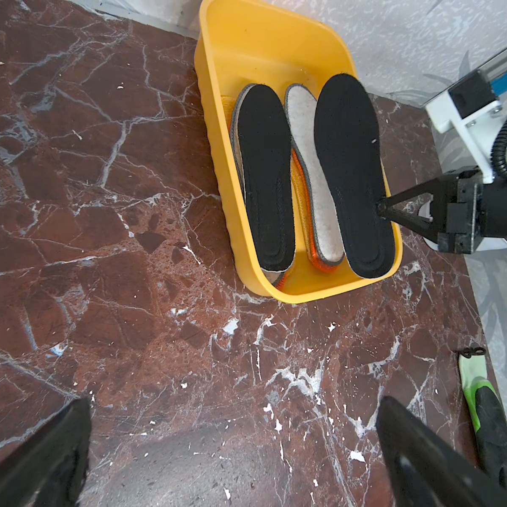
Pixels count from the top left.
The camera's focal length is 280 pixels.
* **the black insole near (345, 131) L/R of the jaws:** right
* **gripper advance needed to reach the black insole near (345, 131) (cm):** 31
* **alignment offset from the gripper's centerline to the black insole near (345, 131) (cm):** right by 14, up by 5
